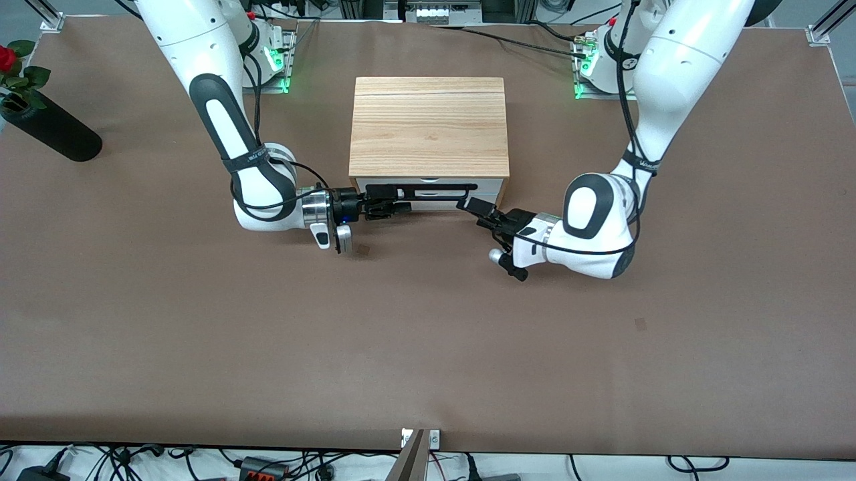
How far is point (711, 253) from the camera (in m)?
1.104
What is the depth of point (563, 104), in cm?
124.7
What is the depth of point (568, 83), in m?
1.274
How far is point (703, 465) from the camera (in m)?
0.953
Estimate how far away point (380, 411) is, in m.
0.985
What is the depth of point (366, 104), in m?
0.994
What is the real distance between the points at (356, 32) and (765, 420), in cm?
147.0
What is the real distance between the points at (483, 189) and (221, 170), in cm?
72.0
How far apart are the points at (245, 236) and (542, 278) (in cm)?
76.3
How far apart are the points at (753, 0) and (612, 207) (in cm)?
32.6
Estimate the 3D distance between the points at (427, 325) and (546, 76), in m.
0.805
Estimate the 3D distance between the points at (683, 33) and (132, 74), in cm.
141.7
